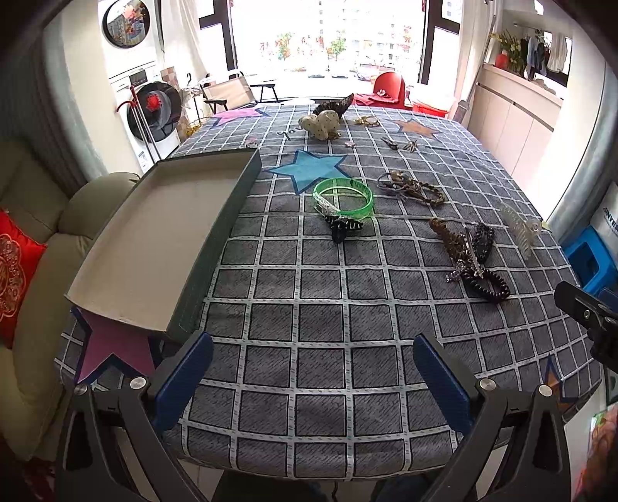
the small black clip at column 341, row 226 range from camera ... 0.249 m
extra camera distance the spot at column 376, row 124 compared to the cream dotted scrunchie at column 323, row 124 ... 0.080 m
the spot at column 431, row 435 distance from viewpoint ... 0.132 m
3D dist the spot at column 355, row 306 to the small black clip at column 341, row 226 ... 0.089 m
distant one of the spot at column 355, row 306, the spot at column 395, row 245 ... the spot at column 395, row 245
